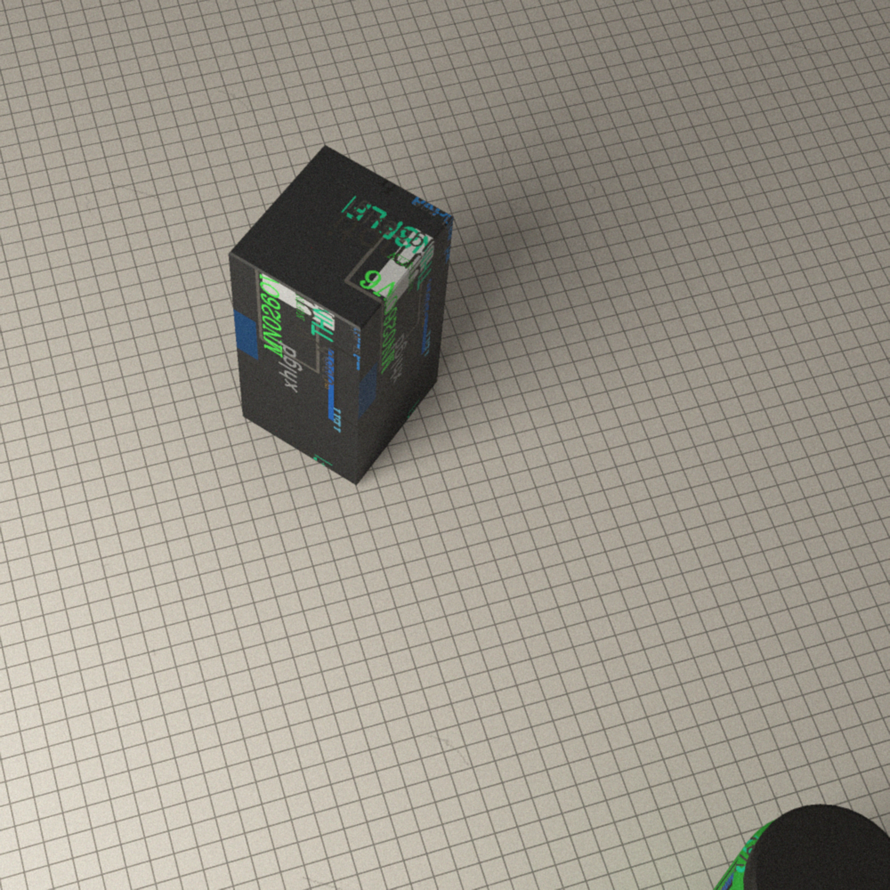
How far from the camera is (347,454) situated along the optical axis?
804mm

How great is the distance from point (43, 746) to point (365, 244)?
0.254 m

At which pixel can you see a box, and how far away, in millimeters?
(340, 311), 711 millimeters

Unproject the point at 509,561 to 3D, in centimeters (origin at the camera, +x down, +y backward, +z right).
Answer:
(5.3, -81.2, 3.0)

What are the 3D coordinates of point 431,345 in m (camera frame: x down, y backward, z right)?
(-0.045, -0.812, -0.006)

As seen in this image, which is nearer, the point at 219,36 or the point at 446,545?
the point at 446,545

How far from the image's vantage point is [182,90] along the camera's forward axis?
0.934 meters

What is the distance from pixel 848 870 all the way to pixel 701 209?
385mm

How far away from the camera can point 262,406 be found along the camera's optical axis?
81.8 centimetres

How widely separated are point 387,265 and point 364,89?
24.7 centimetres

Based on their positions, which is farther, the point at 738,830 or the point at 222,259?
the point at 222,259

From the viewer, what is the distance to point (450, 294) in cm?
88.1

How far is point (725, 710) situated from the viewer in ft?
2.566

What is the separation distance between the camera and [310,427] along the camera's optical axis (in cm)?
80.6

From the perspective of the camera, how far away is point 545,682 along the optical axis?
30.86 inches

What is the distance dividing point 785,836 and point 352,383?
0.255 meters

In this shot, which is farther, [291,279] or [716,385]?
[716,385]

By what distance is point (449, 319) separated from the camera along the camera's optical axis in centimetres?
87.4
